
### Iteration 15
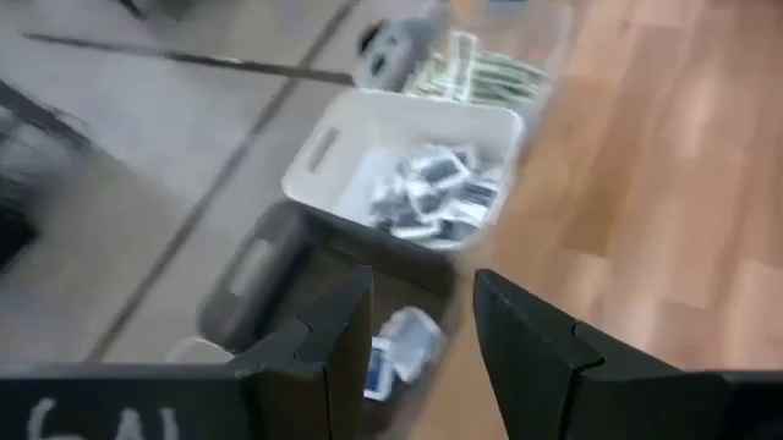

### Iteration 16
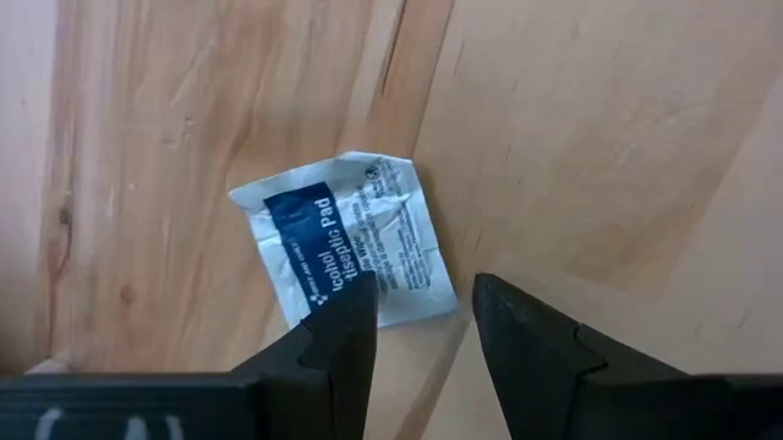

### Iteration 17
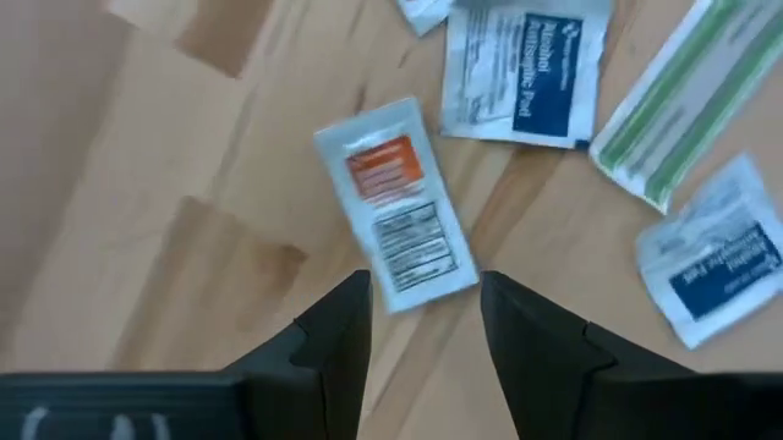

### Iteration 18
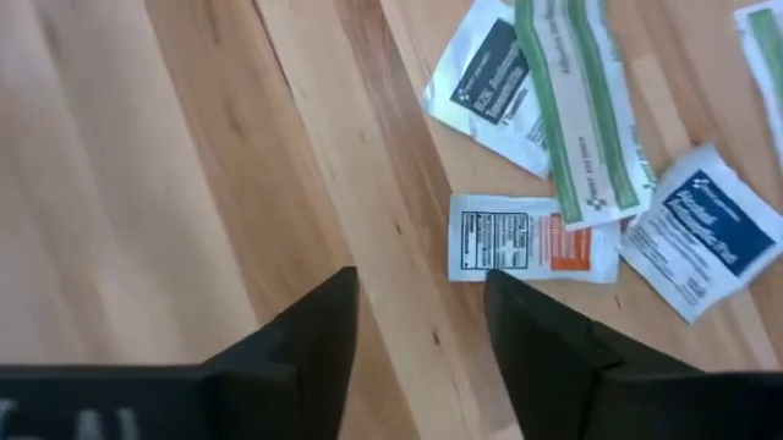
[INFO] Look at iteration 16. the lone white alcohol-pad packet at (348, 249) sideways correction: 1 inch to the left
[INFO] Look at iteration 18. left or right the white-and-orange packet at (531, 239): right
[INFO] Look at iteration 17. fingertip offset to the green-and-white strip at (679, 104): 3 inches to the right / 2 inches up / 2 inches forward
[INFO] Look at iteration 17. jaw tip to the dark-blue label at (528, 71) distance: 3 inches
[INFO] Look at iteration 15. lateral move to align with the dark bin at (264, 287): 5 inches to the left
